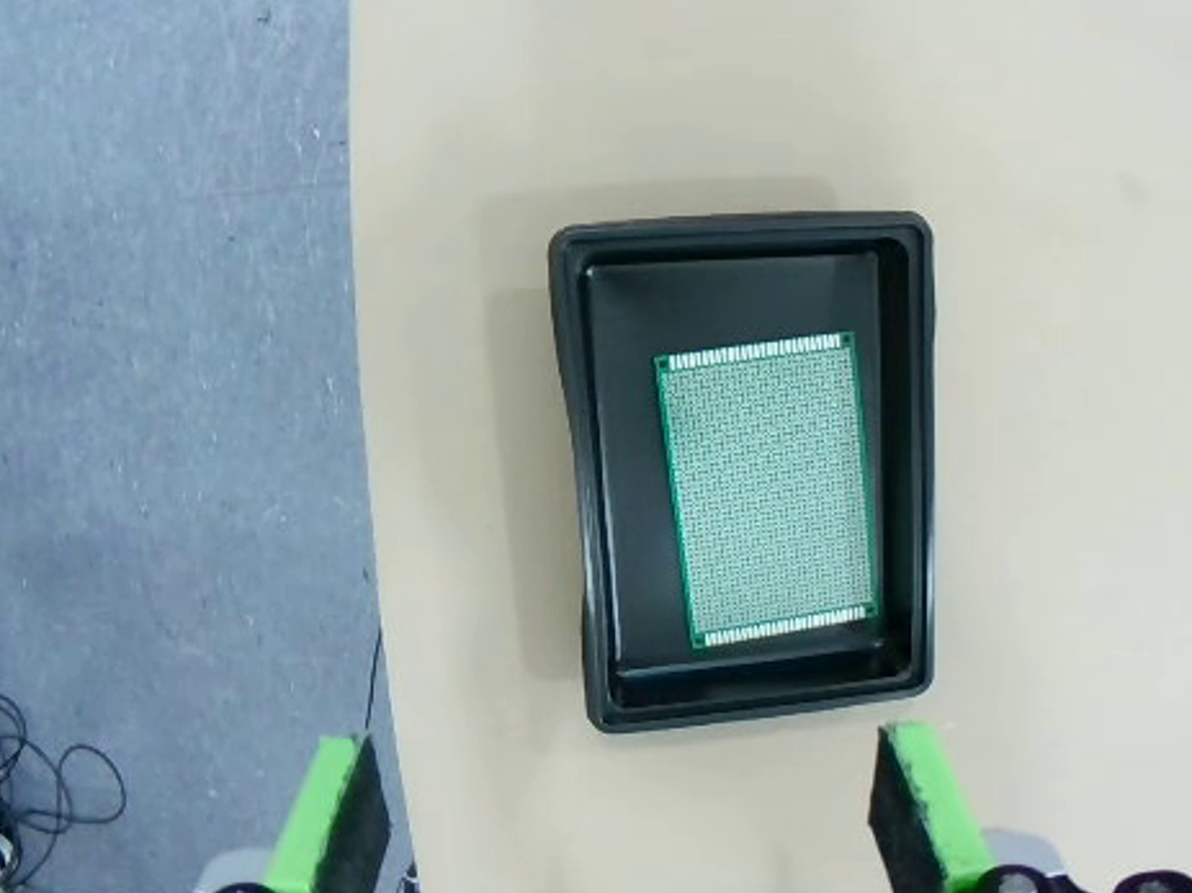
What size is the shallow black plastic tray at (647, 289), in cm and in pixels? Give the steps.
True size ≈ 18.8 cm
Opposite edges: (735, 218), (777, 713)
Size in pixels = √((777 − 735)² + (713 − 218)²) = 497 px
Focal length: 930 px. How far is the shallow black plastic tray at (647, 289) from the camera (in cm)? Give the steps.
Distance = focal length × true size / size in pixels = 930 × 18.8 / 497 = 35.2 cm
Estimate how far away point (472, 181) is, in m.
0.332
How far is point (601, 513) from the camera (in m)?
0.331
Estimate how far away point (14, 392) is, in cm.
113.9
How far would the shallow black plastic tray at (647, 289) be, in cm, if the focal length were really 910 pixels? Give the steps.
Distance = focal length × true size / size in pixels = 910 × 18.8 / 497 = 34.4 cm
